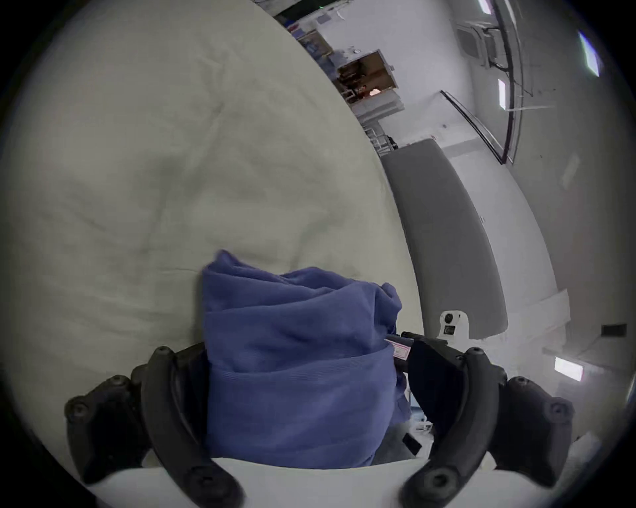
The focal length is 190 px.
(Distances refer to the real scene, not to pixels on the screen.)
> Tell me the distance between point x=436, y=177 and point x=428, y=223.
36 centimeters
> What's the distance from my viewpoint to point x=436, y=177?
106 centimeters
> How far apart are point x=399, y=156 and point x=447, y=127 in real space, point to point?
815 centimeters
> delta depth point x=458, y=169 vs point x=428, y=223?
481 centimeters
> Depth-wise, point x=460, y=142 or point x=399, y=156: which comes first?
Point x=399, y=156
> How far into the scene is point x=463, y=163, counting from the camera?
571 centimeters
